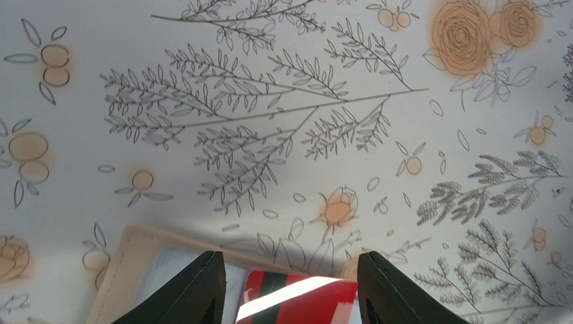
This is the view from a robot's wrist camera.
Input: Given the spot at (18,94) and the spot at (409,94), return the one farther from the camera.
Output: the spot at (409,94)
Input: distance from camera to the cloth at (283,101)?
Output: 13.7 centimeters
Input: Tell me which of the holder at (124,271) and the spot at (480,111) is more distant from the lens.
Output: the spot at (480,111)
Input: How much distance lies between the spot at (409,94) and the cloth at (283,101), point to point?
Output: 6.8 centimeters
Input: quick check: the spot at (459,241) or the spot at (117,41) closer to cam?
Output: the spot at (117,41)
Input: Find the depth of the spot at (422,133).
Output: 15.6 centimeters
